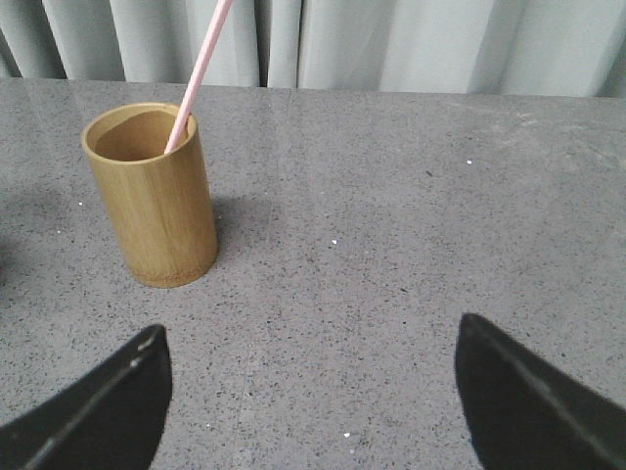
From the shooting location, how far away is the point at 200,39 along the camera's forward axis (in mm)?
657

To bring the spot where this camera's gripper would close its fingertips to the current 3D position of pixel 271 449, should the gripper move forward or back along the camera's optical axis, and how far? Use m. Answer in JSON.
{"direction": "forward", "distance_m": 0.193}

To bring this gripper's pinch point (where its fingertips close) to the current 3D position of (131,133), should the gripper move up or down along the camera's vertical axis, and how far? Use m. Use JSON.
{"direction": "up", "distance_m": 0.102}

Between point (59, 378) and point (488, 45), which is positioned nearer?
point (59, 378)

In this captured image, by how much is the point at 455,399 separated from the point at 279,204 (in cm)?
24.5

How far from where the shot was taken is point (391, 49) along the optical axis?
675mm

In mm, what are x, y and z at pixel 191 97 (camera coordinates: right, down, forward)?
(-87, -92, 353)

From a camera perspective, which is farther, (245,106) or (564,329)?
(245,106)

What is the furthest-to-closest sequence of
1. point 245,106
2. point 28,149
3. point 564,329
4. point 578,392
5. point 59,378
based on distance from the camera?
point 245,106 > point 28,149 > point 564,329 > point 59,378 > point 578,392

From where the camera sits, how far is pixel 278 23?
24.40 inches

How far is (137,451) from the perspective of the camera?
92 mm

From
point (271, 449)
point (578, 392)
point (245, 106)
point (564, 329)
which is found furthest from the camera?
point (245, 106)

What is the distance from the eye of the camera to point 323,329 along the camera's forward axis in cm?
37.7

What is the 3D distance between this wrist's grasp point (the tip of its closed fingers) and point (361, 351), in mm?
258

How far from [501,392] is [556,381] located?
12 millimetres

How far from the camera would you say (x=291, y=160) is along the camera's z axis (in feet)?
1.788

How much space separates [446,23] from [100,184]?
1.600 feet

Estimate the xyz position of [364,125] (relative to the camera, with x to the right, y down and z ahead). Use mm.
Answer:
(68, -122, 602)

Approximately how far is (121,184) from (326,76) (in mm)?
412

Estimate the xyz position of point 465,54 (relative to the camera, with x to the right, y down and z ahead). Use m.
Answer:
(0.204, -0.222, 0.638)

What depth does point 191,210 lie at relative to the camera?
36.0cm

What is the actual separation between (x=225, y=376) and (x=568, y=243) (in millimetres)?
334

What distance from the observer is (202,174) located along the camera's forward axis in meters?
0.365

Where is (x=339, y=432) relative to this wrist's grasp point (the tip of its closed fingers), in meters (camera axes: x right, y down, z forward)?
(0.017, 0.105, 0.202)

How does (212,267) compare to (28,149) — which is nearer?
(212,267)

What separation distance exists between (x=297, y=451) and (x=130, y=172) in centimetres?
21.0

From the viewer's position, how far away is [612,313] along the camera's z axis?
1.293 ft
